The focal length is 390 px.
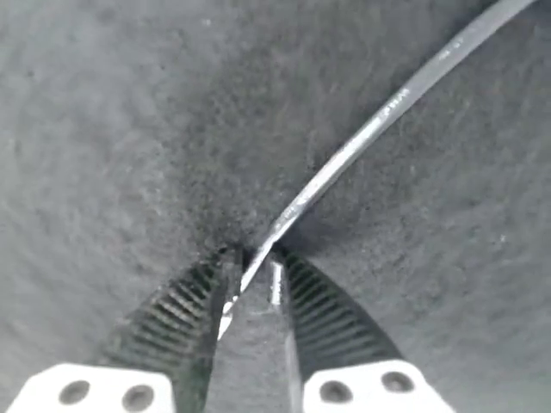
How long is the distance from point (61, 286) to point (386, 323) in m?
0.107

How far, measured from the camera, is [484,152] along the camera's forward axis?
101 millimetres

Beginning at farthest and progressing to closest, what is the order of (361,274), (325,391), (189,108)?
1. (361,274)
2. (189,108)
3. (325,391)

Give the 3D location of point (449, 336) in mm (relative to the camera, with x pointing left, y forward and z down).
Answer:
(-62, 137, 47)

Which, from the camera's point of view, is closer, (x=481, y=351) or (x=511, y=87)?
(x=511, y=87)

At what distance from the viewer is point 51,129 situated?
0.098 metres

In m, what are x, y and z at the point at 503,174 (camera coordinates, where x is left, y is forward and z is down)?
(-0.062, 0.104, -0.007)

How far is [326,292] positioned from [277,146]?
0.039 metres

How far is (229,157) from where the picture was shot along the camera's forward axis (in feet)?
0.333

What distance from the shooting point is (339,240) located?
0.378ft

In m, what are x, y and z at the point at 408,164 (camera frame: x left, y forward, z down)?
(-0.036, 0.102, -0.009)

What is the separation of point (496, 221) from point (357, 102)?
5.5 cm

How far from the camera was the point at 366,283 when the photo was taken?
124 mm

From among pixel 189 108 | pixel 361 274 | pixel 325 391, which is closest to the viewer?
pixel 325 391

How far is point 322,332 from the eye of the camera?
0.289 feet

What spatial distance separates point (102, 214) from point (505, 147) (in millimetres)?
109

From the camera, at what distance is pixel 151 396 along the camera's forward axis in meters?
0.073

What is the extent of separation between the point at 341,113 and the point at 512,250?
0.227 ft

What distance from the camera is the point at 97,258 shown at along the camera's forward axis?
119 millimetres

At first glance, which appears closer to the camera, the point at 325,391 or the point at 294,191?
the point at 325,391

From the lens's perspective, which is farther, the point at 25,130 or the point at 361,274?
the point at 361,274

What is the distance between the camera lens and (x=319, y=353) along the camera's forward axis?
0.272 ft

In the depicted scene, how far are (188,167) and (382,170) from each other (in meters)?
0.051
